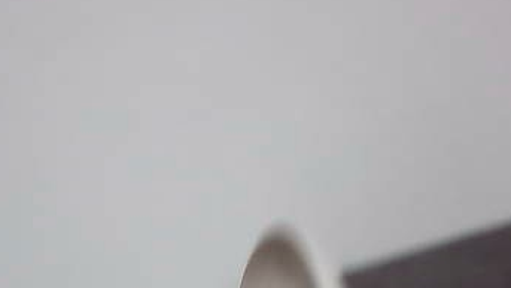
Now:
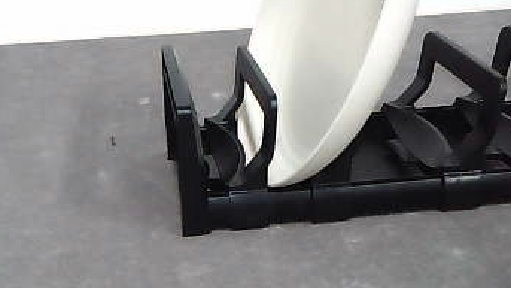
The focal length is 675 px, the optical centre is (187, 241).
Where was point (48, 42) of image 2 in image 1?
out of view
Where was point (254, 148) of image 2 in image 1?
out of view
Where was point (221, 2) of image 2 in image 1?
out of view
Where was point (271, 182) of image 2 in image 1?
out of view
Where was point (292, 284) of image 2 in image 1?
out of view
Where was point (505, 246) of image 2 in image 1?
out of view
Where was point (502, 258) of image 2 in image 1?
out of view
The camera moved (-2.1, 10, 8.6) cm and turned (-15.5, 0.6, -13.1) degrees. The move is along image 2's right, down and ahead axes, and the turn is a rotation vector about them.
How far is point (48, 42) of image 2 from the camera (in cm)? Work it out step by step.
In image 1: out of view, so can't triangulate
Depth by eye ≈ 74.5 cm
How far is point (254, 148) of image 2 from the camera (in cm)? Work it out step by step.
In image 1: out of view, so can't triangulate
Depth by eye ≈ 44.5 cm
